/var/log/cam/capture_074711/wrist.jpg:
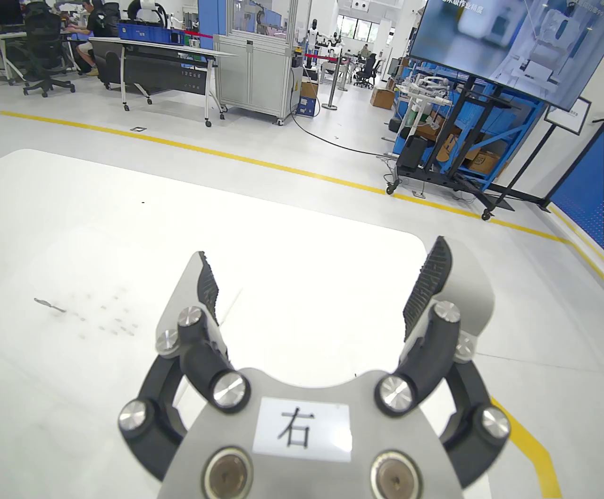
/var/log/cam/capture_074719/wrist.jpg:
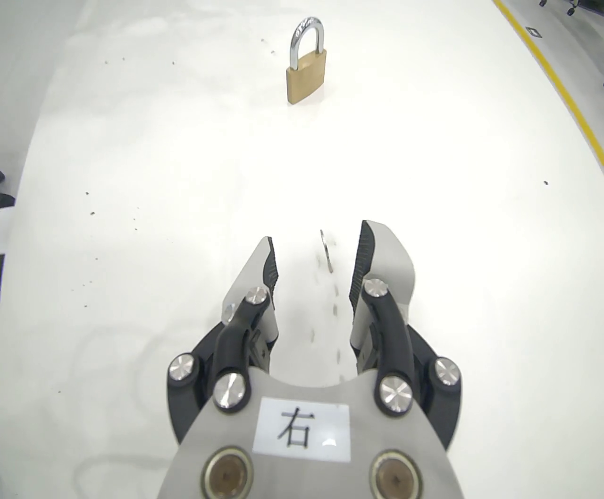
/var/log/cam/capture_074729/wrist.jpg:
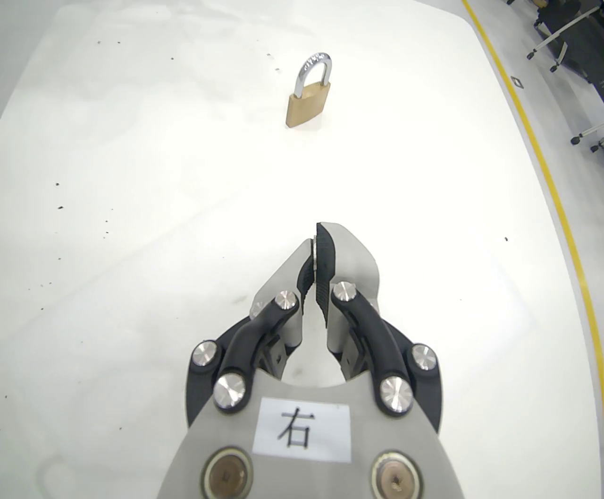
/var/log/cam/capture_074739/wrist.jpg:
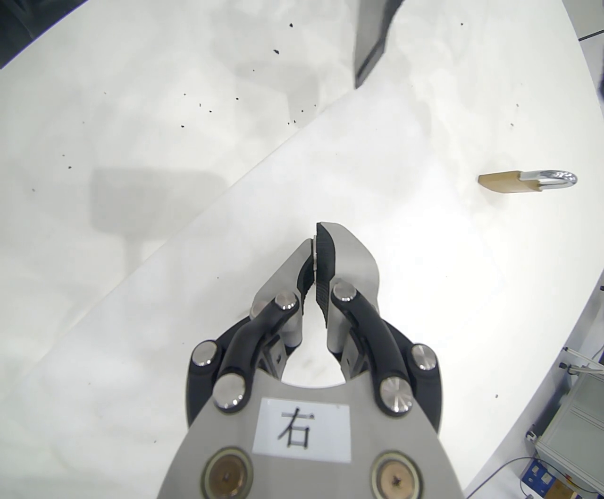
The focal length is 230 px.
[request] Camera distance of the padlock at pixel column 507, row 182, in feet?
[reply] 0.6ft
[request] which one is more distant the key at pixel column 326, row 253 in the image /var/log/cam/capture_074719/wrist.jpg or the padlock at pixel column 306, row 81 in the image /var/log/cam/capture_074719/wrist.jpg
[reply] the padlock
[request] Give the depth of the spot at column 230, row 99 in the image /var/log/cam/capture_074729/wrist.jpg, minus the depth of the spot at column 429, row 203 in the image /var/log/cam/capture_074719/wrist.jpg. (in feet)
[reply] 0.1ft
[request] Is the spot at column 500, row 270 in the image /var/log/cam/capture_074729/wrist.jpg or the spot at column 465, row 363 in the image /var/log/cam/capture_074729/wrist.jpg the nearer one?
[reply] the spot at column 465, row 363 in the image /var/log/cam/capture_074729/wrist.jpg
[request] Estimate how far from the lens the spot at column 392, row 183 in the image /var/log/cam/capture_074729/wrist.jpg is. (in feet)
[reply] 0.7ft
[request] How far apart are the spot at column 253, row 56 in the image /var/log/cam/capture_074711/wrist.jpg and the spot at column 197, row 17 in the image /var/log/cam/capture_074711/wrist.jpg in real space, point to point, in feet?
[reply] 15.5ft
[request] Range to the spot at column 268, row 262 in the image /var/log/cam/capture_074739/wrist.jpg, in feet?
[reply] 0.5ft
